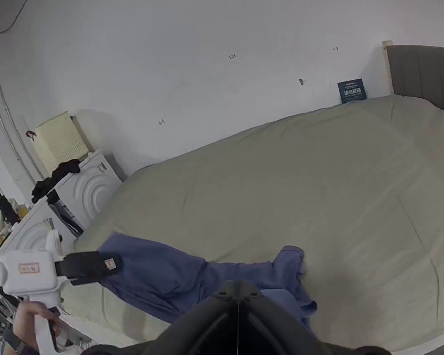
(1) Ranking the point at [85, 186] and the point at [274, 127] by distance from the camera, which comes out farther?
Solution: point at [85, 186]
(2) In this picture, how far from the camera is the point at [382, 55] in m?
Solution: 0.782
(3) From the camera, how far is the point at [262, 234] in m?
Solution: 0.422
